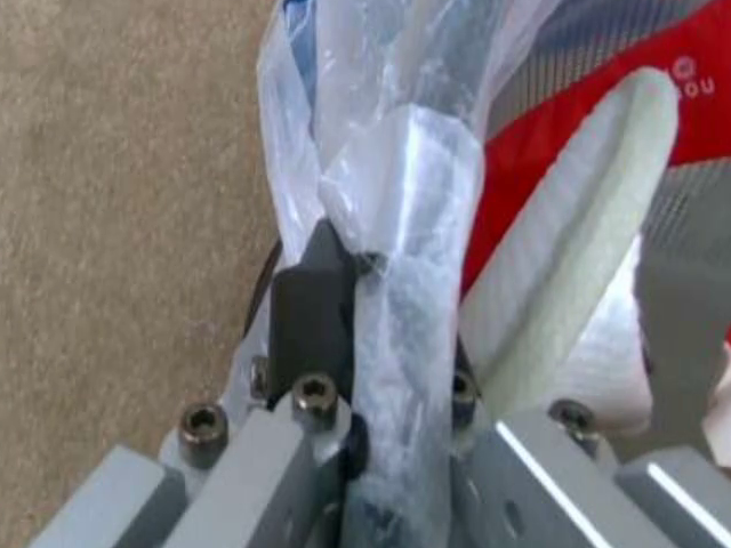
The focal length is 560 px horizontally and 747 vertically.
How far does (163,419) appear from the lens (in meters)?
0.382

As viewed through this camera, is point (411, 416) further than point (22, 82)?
No

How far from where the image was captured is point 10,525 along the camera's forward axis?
1.111ft

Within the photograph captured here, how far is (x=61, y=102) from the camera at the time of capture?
40.2 centimetres

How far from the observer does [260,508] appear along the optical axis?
3.02 inches

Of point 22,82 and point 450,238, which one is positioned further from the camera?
point 22,82

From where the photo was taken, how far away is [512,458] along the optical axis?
0.092 metres

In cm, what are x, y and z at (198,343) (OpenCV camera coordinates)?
(-12.4, 3.8, 40.1)

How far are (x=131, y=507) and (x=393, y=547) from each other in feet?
0.156

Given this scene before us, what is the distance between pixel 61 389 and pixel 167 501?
33.9cm

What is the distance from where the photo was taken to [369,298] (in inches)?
4.53

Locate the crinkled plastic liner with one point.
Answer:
[419,54]

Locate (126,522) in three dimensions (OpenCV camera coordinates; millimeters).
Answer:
(-33, 26, 73)

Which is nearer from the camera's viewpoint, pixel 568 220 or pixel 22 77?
pixel 568 220

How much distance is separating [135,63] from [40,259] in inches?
5.47

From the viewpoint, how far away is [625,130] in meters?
0.144

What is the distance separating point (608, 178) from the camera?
0.142 metres

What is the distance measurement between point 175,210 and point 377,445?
348 mm
